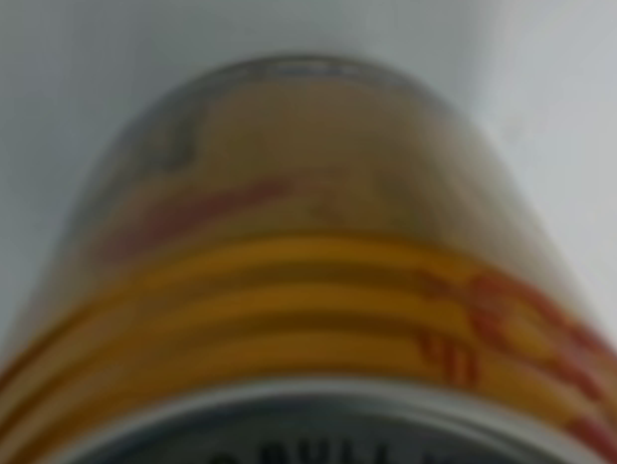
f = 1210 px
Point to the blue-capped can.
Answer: There isn't a blue-capped can in this view.
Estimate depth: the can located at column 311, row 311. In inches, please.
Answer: Approximately 3 inches.
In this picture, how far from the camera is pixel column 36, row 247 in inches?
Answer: 8 inches.
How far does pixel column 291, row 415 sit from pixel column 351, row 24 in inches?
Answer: 5 inches
